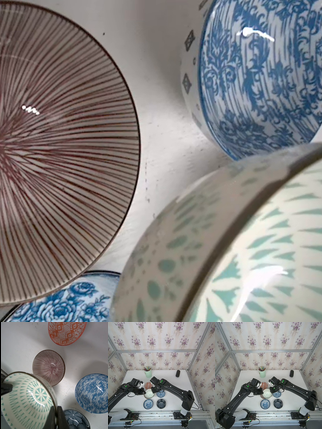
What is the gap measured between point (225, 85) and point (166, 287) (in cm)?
23.9

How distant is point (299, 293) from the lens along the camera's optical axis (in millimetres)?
157

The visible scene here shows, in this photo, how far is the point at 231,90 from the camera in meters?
0.311

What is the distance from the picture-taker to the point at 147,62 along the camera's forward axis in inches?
11.05

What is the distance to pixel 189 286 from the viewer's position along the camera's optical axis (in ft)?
0.261

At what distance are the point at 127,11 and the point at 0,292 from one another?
0.564 ft

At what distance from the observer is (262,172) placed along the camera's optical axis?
95 mm

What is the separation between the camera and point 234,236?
0.082 m

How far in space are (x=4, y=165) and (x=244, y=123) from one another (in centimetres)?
17.1

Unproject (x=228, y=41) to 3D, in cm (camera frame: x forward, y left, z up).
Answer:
(30.2, -4.4, 7.6)

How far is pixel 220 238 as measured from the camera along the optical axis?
0.082 meters

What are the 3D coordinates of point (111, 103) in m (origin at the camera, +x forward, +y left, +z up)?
(0.199, 0.024, 0.025)

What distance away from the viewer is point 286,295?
6.26 inches

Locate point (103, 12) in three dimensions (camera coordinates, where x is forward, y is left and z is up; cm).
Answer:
(25.9, 3.5, 8.2)

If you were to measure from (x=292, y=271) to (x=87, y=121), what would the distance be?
4.48 inches

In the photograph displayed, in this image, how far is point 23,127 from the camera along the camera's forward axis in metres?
0.214

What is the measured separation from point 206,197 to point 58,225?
13.0 centimetres
